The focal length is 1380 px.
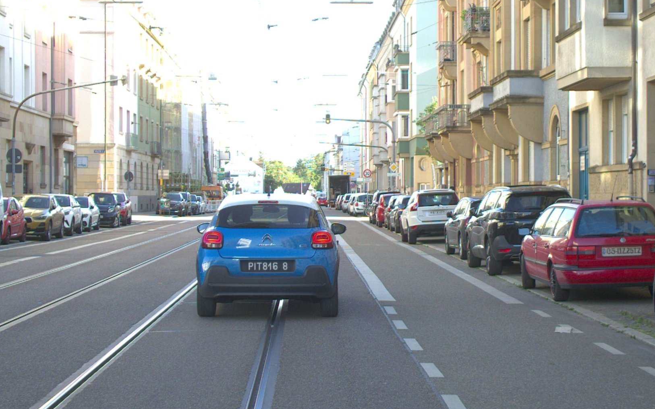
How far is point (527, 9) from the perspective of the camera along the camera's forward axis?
1906 inches

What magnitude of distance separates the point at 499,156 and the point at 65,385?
46384 millimetres

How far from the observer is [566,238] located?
19.5m

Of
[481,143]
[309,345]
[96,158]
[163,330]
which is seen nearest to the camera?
[309,345]

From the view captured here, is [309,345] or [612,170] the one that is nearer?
[309,345]

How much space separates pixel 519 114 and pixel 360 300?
2776cm

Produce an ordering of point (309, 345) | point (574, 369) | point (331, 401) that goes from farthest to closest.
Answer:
point (309, 345) > point (574, 369) > point (331, 401)

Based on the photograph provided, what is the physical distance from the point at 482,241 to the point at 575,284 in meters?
9.64

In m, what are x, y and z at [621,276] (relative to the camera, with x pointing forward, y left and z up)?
(18.64, -3.98, -0.97)

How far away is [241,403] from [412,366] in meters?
2.55

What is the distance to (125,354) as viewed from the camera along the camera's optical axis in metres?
13.0

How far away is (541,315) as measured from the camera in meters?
17.4

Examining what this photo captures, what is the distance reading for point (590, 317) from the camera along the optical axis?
57.4 feet

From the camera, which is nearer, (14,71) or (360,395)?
(360,395)

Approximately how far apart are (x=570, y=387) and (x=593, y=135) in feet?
91.1

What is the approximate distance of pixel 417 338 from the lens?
14.4m

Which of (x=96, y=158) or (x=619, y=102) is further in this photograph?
(x=96, y=158)

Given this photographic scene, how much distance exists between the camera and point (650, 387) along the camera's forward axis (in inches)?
441

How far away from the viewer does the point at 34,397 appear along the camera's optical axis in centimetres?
1018

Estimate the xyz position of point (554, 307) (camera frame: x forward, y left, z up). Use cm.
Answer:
(1888, -311, -141)

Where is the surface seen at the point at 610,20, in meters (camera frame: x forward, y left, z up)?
(30.99, -6.37, 4.12)

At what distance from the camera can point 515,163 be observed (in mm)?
49656

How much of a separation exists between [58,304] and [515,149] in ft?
108
